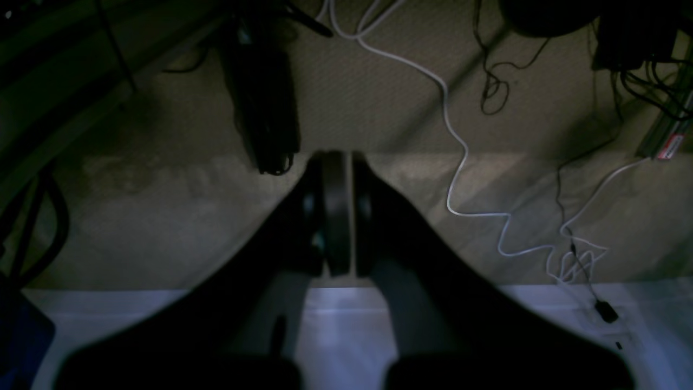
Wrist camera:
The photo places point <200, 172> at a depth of 787 mm.
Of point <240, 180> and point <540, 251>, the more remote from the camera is point <540, 251>.
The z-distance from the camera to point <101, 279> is 1041 mm.
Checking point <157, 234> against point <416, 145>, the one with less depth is point <416, 145>.
